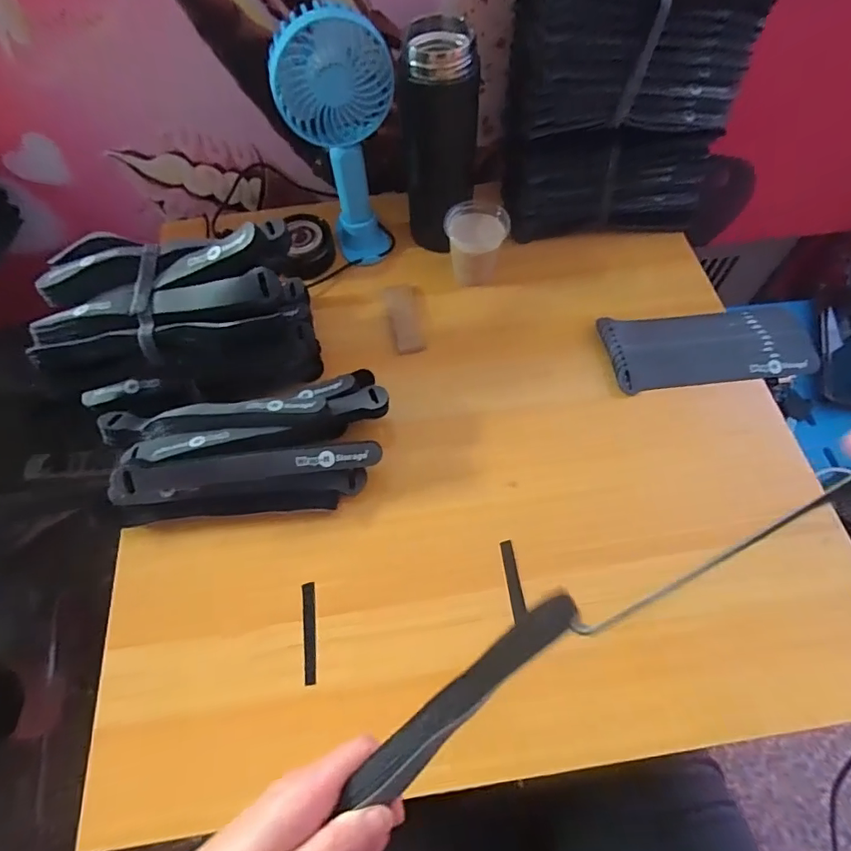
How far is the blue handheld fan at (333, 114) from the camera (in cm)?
47.5
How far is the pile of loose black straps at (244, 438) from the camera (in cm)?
42.4
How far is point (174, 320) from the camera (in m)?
0.385
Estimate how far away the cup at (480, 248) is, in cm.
53.9
